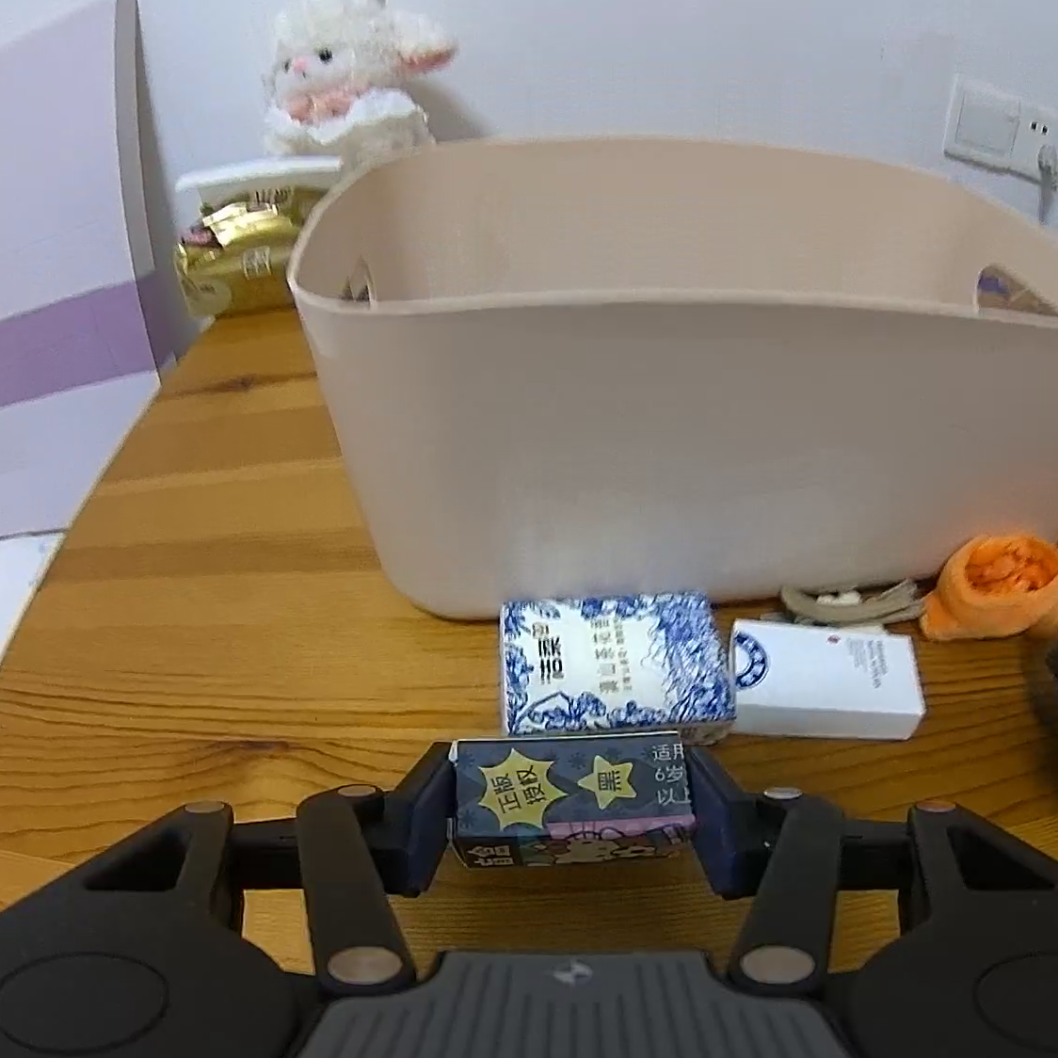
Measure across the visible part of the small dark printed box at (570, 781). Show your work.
Actual size: about 2.6 cm
Opposite edges: (569, 736), (574, 862)
Size in pixels = sqrt((574 - 569)^2 + (862 - 736)^2) = 126 px
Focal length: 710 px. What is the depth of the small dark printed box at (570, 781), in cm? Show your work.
Distance = focal length * actual size / size in pixels = 710 * 2.6 / 126 = 14.7 cm
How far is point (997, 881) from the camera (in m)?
0.077
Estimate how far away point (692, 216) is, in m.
0.312
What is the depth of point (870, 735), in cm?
20.1
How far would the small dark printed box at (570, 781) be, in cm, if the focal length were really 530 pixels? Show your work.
Distance = focal length * actual size / size in pixels = 530 * 2.6 / 126 = 10.9 cm
